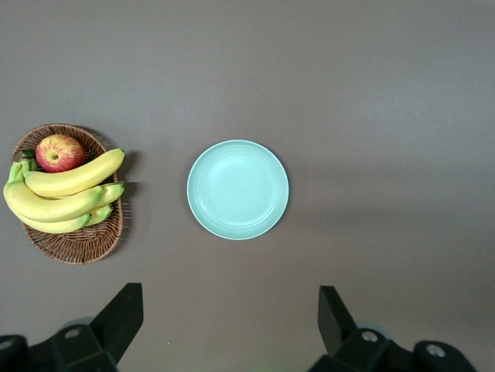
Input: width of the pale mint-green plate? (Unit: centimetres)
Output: 19.7
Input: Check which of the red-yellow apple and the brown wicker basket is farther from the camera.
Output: brown wicker basket
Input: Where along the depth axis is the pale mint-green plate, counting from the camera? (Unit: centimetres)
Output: 60.4
